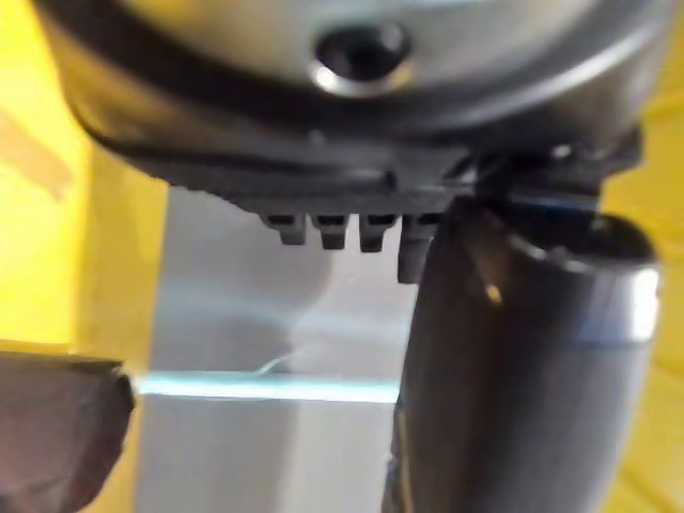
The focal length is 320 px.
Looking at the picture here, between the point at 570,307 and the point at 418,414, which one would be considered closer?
the point at 570,307

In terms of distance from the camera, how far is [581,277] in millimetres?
42

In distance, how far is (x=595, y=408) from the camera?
0.046 m

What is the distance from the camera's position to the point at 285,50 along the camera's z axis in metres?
0.043

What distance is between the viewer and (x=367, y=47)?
4.4 cm

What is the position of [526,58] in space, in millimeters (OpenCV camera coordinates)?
(23, -29, 43)

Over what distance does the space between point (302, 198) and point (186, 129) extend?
26 millimetres

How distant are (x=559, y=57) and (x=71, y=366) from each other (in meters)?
0.163

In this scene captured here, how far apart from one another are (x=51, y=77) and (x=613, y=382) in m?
0.326

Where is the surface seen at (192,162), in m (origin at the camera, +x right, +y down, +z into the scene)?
(-0.028, -0.019, 0.055)

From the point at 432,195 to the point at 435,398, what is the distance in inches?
1.58

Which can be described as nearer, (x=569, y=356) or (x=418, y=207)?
(x=569, y=356)

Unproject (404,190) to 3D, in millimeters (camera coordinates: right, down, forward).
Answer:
(10, -16, 63)

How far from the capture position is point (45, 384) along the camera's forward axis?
10.2cm

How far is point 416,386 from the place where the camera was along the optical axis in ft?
0.224

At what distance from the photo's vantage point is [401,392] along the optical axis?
0.078m

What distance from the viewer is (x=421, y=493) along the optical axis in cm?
6.8

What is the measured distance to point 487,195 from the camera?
5.7 centimetres

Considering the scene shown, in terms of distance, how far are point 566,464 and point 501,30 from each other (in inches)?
2.46
